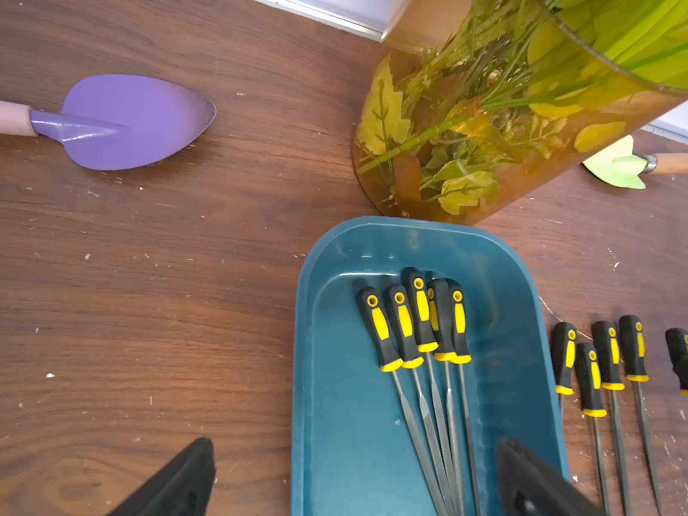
- Say how the jaws should travel, in their own frame, to arrive at the purple trowel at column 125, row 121.
[A] right by 165 millimetres, up by 89 millimetres, forward by 176 millimetres [B] right by 165 millimetres, down by 89 millimetres, forward by 176 millimetres [C] left by 165 millimetres, down by 89 millimetres, forward by 176 millimetres [D] left by 165 millimetres, up by 89 millimetres, forward by 176 millimetres
- D
- Say how the jaws should travel, in their own frame, to arrive at the vase.
[A] right by 75 millimetres, up by 92 millimetres, forward by 118 millimetres [B] left by 75 millimetres, up by 92 millimetres, forward by 118 millimetres [C] left by 75 millimetres, down by 92 millimetres, forward by 118 millimetres [D] right by 75 millimetres, down by 92 millimetres, forward by 118 millimetres
- A
